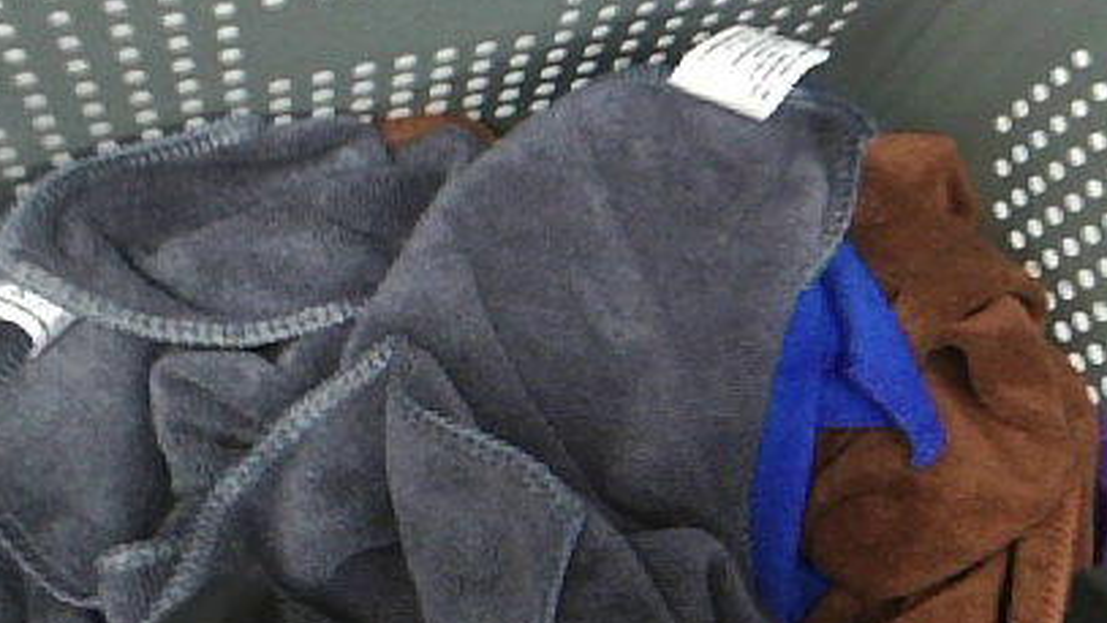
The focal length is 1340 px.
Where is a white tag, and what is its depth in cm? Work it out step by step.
Position in the image: (743, 66)
Endpoints: (731, 110), (763, 31)
Size in pixels = sqrt((763 - 731)^2 + (110 - 31)^2) = 85 px
Actual size ≈ 2.2 cm
Depth = focal length * actual size / size in pixels = 1340 * 2.2 / 85 = 34.7 cm
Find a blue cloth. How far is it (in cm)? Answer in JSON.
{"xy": [847, 365], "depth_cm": 34.0}
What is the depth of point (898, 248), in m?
0.360
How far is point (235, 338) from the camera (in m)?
0.320
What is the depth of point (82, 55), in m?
0.277
